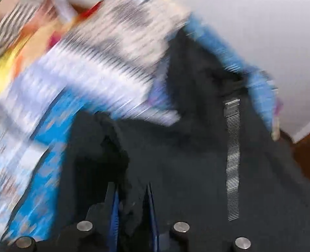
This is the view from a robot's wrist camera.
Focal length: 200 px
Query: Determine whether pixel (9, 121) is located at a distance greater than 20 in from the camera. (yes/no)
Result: No
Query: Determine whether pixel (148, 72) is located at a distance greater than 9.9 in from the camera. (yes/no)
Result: Yes
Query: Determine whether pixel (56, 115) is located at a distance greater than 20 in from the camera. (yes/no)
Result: No
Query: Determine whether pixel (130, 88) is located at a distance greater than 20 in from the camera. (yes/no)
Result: No
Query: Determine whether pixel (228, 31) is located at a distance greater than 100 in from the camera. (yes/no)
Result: No
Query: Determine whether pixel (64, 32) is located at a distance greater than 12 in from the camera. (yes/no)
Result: Yes
